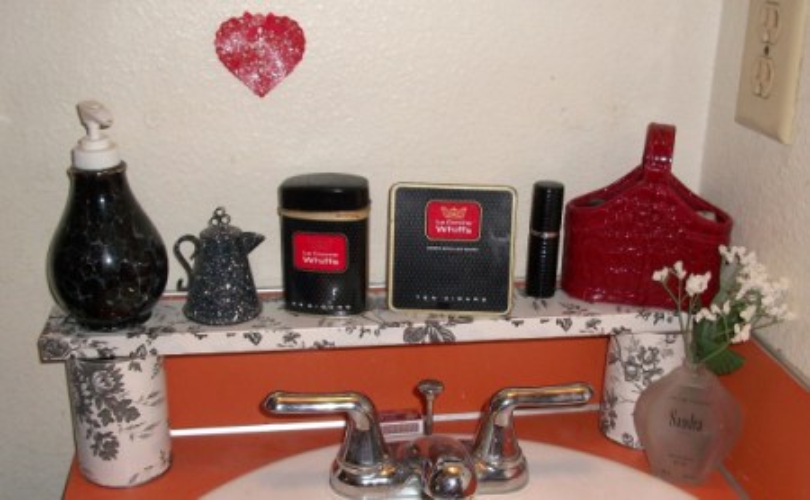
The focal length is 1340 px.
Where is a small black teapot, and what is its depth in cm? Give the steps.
Position in the image: (220, 274)
Endpoints: (218, 207), (220, 324)
Size in the image = sqrt((220 - 218)**2 + (324 - 207)**2) = 117 px
Physical size ~ 9.6 cm
Depth = focal length * physical size / size in the image = 1340 * 9.6 / 117 = 109.9 cm
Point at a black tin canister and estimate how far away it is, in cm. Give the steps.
Position in the image: (324, 243)
Endpoints: (323, 173), (326, 313)
Size in the image = sqrt((326 - 323)**2 + (313 - 173)**2) = 140 px
Physical size ~ 11.5 cm
Depth = focal length * physical size / size in the image = 1340 * 11.5 / 140 = 110.1 cm
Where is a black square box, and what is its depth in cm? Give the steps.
Position in the image: (450, 247)
Endpoints: (436, 184), (465, 312)
Size in the image = sqrt((465 - 436)**2 + (312 - 184)**2) = 131 px
Physical size ~ 10.9 cm
Depth = focal length * physical size / size in the image = 1340 * 10.9 / 131 = 111.5 cm
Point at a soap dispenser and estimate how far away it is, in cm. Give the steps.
Position in the image: (105, 238)
Endpoints: (90, 101), (114, 328)
Size in the image = sqrt((114 - 90)**2 + (328 - 101)**2) = 228 px
Physical size ~ 17.9 cm
Depth = focal length * physical size / size in the image = 1340 * 17.9 / 228 = 105.2 cm
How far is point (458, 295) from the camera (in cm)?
111.7
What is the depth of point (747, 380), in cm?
112.3
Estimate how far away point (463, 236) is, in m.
1.11
